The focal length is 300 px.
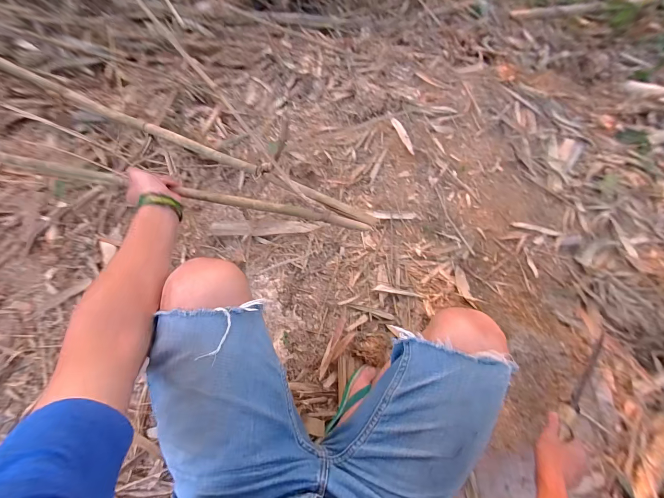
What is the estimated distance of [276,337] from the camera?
0.746 m

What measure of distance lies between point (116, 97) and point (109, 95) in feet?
0.094

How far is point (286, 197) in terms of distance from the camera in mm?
881

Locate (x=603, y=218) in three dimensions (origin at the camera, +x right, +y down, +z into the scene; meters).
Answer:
(0.948, -0.108, 1.051)

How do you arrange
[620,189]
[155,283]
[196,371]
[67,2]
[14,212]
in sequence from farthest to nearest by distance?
[67,2] → [620,189] → [14,212] → [155,283] → [196,371]

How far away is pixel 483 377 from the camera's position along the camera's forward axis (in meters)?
0.343

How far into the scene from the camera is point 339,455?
0.455 meters

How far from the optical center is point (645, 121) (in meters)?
1.360

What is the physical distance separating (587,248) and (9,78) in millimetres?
2029

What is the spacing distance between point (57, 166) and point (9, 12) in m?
1.212

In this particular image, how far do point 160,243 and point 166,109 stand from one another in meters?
0.811

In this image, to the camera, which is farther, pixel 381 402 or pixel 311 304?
pixel 311 304

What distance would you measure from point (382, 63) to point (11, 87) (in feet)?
4.378

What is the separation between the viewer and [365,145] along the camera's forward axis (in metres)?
0.997

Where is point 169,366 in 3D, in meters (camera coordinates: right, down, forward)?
(-0.190, 0.138, 0.352)

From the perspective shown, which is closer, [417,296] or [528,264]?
[417,296]

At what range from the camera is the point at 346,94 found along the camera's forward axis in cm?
109.2

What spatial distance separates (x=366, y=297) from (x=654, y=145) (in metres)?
1.469

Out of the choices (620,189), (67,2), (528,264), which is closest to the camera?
(528,264)

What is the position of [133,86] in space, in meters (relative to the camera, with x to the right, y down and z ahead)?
(-0.718, -0.587, 1.088)

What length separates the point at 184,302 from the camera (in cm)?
34.5

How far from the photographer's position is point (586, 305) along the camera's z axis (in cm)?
90.5

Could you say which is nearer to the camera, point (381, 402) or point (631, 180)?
point (381, 402)
